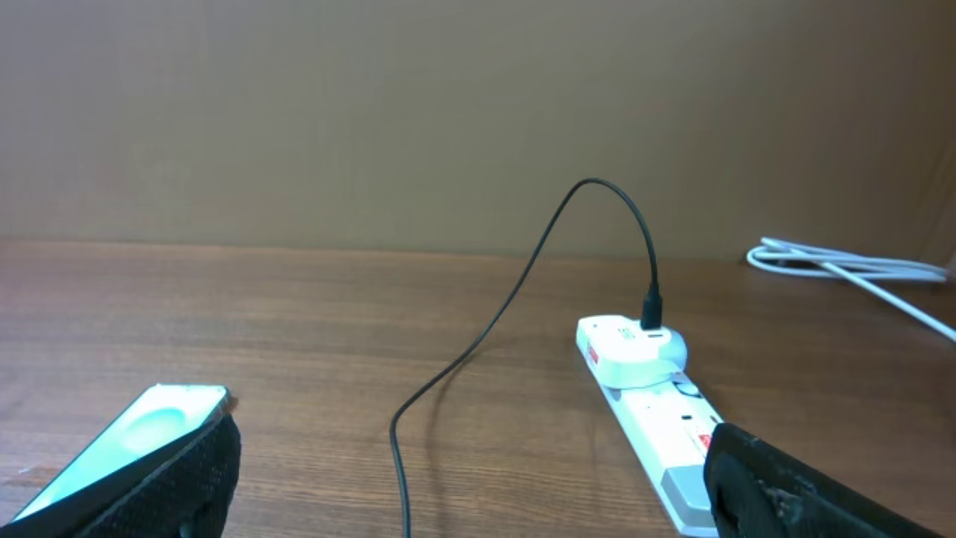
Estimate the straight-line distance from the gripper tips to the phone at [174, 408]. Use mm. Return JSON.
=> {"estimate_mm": 352}
